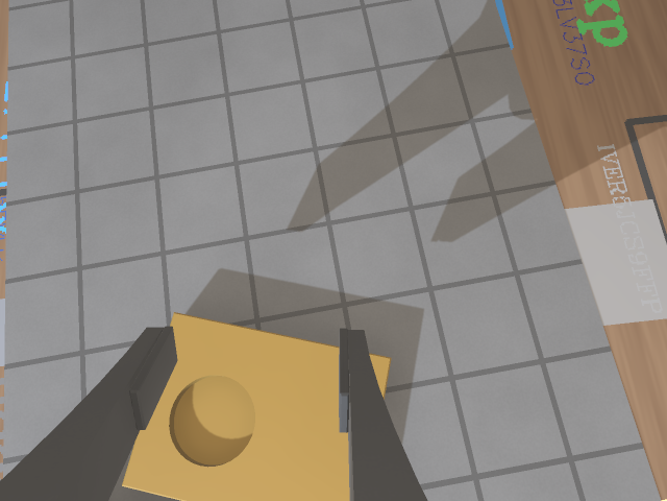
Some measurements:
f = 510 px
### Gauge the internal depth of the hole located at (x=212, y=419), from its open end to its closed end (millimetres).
about 5 mm

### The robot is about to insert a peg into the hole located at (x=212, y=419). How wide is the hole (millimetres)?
about 29 mm

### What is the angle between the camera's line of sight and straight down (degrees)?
about 17°

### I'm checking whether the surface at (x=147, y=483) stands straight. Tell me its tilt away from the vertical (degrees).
about 90°

